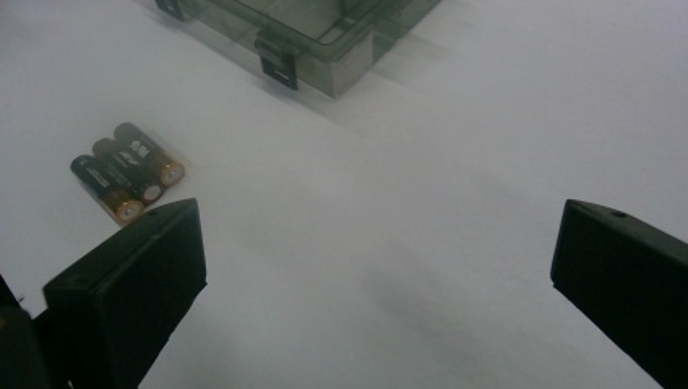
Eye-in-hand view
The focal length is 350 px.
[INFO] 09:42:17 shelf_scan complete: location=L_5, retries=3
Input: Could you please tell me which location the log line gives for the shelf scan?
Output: The log line gives the location as L_5.
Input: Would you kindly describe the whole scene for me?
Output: Three black and copper batteries lie side by side on a plain white surface, towards the left. Part of a see-through, greyish plastic case with dark latches is visible at the top. Two dark gripper fingers reach in from the lower left and right, with nothing held between them.
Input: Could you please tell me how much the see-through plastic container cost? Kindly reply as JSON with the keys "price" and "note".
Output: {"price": null, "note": "The price of the container can't be told from the photo."}
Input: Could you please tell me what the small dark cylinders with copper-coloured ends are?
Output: Three batteries
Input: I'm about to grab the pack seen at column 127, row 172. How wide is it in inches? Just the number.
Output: 1.6
